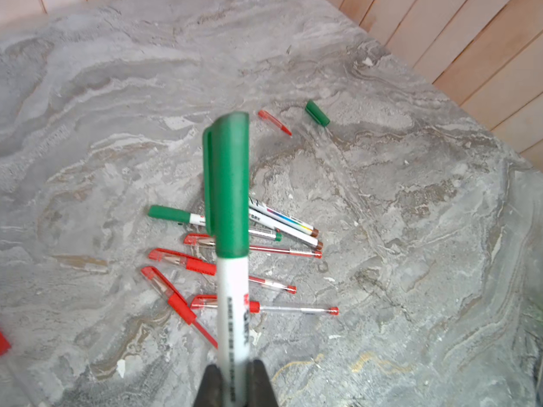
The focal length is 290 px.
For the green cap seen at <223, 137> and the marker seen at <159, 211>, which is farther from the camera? The marker.
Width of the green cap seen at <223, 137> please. ~0.6 inches.
